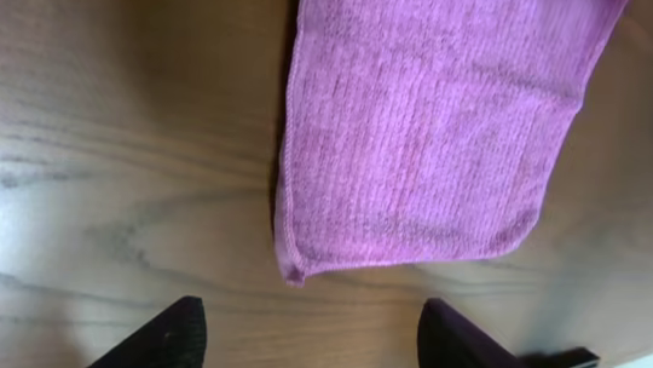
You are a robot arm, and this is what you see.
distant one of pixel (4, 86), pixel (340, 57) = pixel (340, 57)
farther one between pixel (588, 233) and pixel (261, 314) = pixel (588, 233)
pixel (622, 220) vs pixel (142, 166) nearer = pixel (142, 166)
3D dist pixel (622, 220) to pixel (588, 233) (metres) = 0.078
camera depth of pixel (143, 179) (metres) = 0.196
